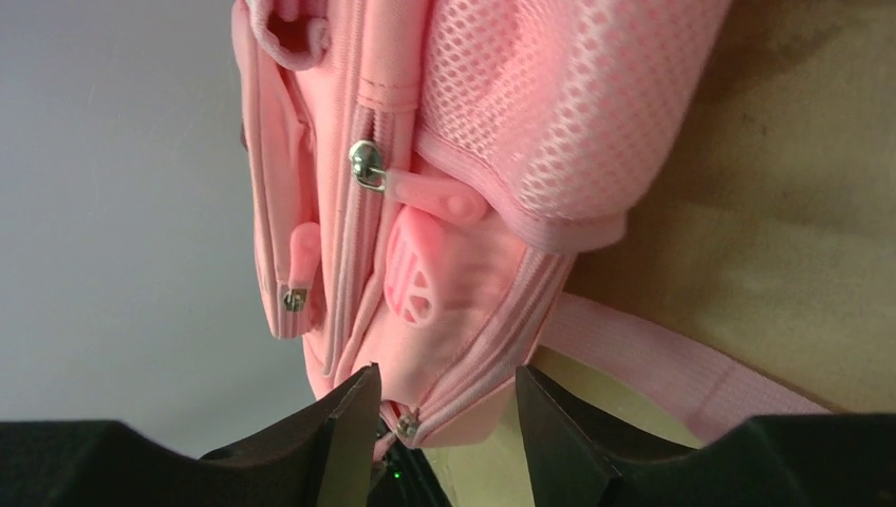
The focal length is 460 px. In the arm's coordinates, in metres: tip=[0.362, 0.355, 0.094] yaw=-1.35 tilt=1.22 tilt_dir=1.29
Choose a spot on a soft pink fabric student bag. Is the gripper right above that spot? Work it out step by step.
Soft pink fabric student bag: pixel (462, 121)
Going straight down, the gripper lands at: (475, 366)
Gap right in the image ≈ 0.005 m, ignoring height (the point only appears left of the landing spot because of the viewpoint)
Gap up in the image ≈ 0.077 m
Image right, in the arm's axes = (cos(yaw), sin(yaw)) = (cos(-1.35), sin(-1.35)) = (0.219, -0.976)
Image up, in the arm's axes = (-sin(yaw), cos(yaw)) = (0.976, 0.219)
Move = gap right × image right + gap up × image up = 0.005 × (0.219, -0.976) + 0.077 × (0.976, 0.219) = (0.076, 0.012) m
Goal = tip + move = (0.362, 0.355) + (0.076, 0.012) = (0.438, 0.367) m
Distance to move = √(0.076² + 0.012²) = 0.077 m
Lined up (within 0.02 m)? 0.077 ≥ 0.02, so no
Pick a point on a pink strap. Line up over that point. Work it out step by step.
Pink strap: pixel (701, 386)
Going straight down, the gripper lands at: (475, 366)
Gap right in the image ≈ 0.034 m
Gap up in the image ≈ -0.005 m
Image right, in the arm's axes = (cos(yaw), sin(yaw)) = (cos(-1.35), sin(-1.35)) = (0.219, -0.976)
Image up, in the arm's axes = (-sin(yaw), cos(yaw)) = (0.976, 0.219)
Move = gap right × image right + gap up × image up = 0.034 × (0.219, -0.976) + (-0.005) × (0.976, 0.219) = (0.003, -0.034) m
Goal = tip + move = (0.362, 0.355) + (0.003, -0.034) = (0.365, 0.321) m
Distance to move = √(0.003² + (-0.034)²) = 0.034 m
Lined up before the move (within 0.02 m)? 0.034 ≥ 0.02, so no
